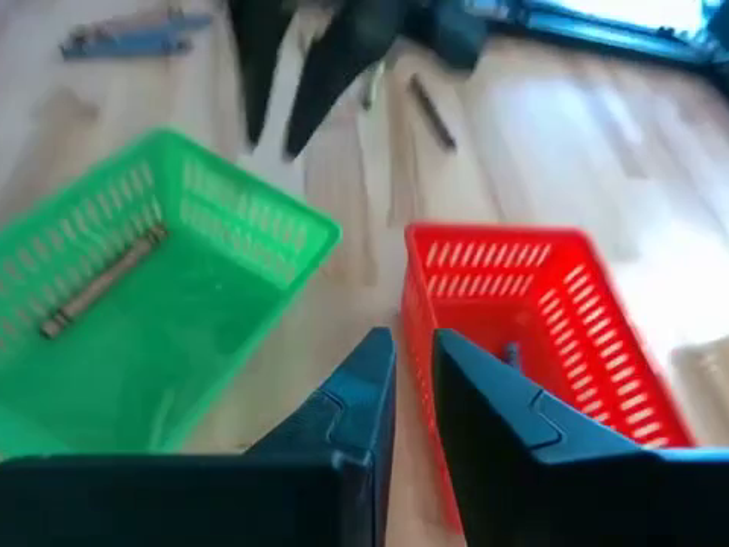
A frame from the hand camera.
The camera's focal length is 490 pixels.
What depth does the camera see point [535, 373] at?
about 28.1 cm

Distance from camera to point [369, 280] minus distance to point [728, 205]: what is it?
about -13.8 cm

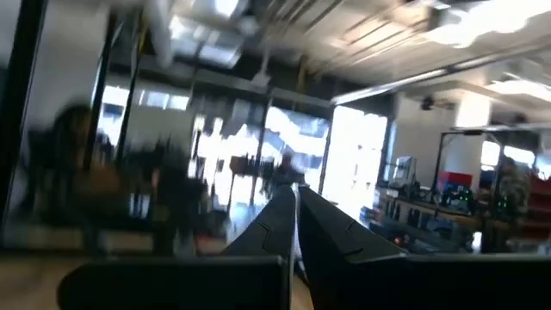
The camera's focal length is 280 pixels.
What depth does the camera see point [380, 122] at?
about 405.5 cm

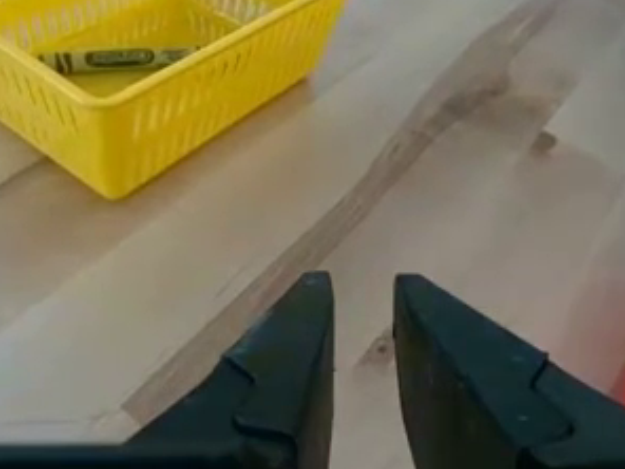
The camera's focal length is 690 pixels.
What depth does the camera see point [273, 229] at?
about 24.9 cm

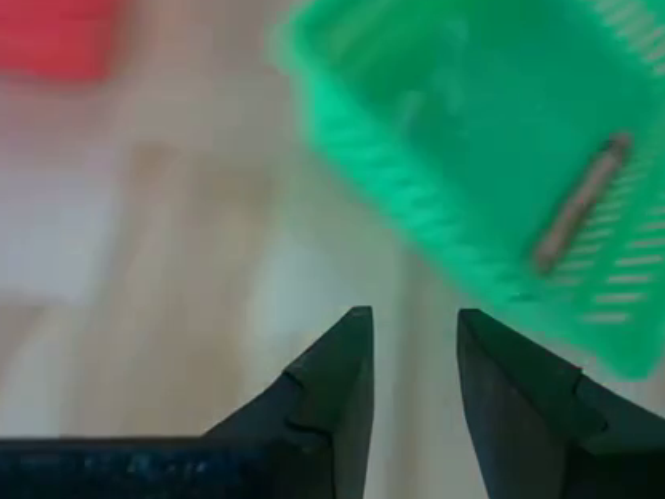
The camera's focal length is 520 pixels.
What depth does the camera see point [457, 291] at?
about 16.4 cm

